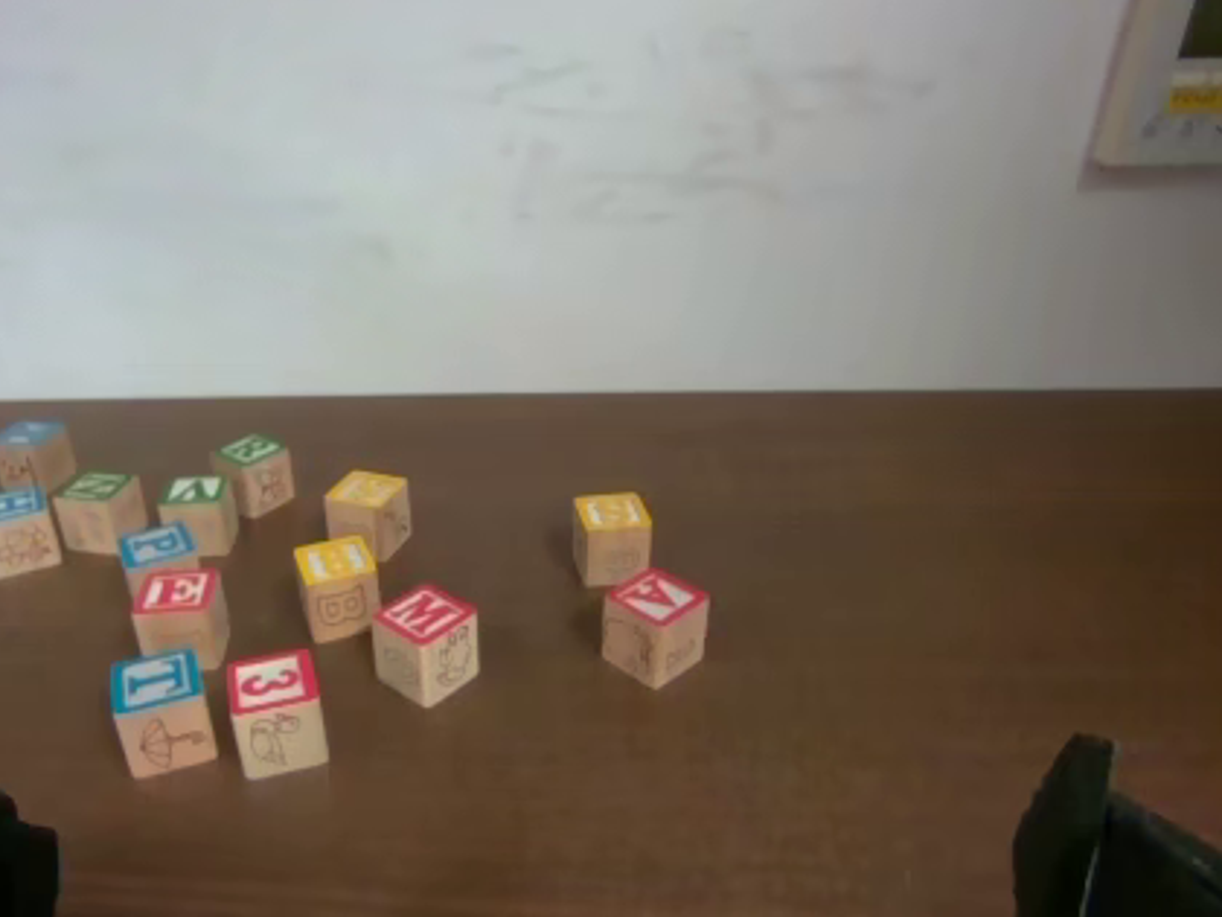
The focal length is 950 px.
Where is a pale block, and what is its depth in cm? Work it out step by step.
Location: (653, 606)
Edges: (646, 682), (662, 572)
Span in pixels = √((662 − 646)² + (682 − 572)²) = 111 px
Physical span ≈ 4.3 cm
Distance from the camera = focal length × physical span ÷ span in pixels = 950 × 4.3 ÷ 111 = 36.8 cm
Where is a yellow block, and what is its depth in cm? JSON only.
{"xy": [336, 557], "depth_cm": 40.2}
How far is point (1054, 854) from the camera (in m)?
0.088
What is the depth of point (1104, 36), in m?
0.513
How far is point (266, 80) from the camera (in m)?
0.536
